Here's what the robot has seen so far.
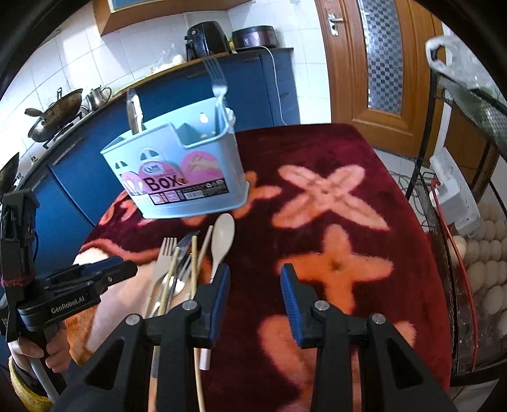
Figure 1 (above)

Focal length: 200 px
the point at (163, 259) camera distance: 218mm
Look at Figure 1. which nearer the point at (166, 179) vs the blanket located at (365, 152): The point at (166, 179)
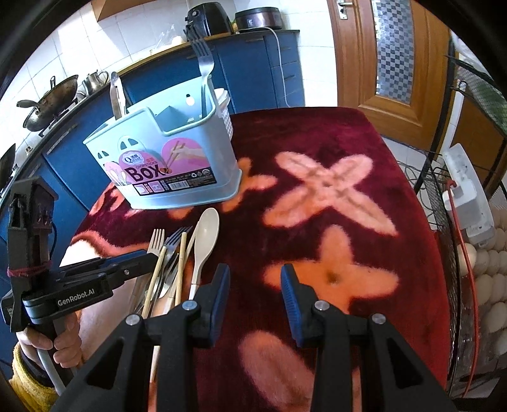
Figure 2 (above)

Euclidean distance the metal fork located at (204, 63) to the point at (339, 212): 211mm
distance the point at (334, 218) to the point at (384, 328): 135mm
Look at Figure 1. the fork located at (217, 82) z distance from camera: 188mm
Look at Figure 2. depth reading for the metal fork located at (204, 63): 148mm
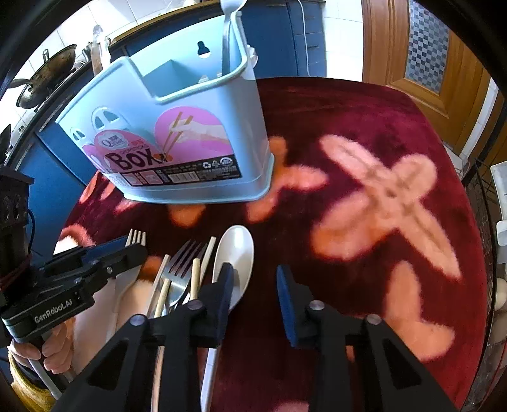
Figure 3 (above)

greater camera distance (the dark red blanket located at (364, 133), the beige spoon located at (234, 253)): The dark red blanket
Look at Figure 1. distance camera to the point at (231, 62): 776mm
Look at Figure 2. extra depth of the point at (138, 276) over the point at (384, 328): 100mm
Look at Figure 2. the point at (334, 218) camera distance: 182mm
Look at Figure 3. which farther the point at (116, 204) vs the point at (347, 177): The point at (116, 204)
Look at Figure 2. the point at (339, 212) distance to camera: 187mm
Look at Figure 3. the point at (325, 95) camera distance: 228mm
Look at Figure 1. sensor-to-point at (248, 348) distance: 135mm
